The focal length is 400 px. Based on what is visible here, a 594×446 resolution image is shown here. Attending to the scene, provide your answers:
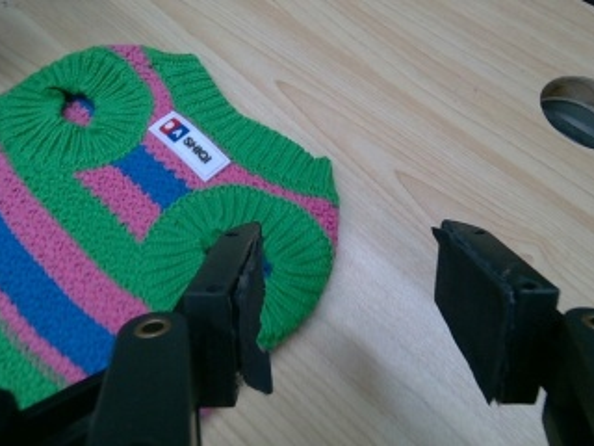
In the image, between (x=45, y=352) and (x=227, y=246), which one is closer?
(x=227, y=246)

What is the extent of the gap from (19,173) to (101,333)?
7.9 centimetres

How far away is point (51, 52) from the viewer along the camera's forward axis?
8.13 inches

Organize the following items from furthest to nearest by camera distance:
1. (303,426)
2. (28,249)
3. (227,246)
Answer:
(28,249), (303,426), (227,246)

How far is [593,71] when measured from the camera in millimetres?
205

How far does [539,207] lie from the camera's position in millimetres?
168

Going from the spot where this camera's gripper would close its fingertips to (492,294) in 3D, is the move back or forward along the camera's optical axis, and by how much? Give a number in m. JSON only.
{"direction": "back", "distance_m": 0.040}

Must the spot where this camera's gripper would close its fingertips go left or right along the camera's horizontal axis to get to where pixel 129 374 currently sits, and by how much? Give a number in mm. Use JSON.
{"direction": "left", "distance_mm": 38}

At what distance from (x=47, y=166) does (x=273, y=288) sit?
0.355 ft

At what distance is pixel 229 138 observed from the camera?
183 millimetres

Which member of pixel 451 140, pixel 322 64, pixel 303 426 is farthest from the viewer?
pixel 322 64

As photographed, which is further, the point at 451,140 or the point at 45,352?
the point at 451,140

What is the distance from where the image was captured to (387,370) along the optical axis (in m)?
0.14

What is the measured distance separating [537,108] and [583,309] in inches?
6.35

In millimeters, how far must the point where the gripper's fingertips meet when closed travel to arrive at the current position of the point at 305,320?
44

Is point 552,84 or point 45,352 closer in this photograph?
point 45,352

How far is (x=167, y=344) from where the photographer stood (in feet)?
0.20

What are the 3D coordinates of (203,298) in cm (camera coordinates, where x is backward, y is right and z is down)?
(-6.9, -1.6, 1.3)

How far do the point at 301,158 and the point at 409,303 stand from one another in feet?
0.25

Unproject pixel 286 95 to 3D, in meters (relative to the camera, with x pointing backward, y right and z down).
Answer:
(-0.196, -0.005, -0.062)

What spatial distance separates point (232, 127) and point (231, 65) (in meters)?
0.04

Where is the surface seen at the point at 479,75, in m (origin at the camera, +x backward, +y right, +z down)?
(-0.203, 0.094, -0.076)

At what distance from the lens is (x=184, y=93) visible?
7.56 inches

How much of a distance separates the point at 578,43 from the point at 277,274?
0.695 feet

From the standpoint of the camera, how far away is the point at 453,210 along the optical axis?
0.17 m

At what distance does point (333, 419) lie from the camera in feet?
0.43

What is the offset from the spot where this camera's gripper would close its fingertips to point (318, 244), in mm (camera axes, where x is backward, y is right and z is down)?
(-42, -6, 0)
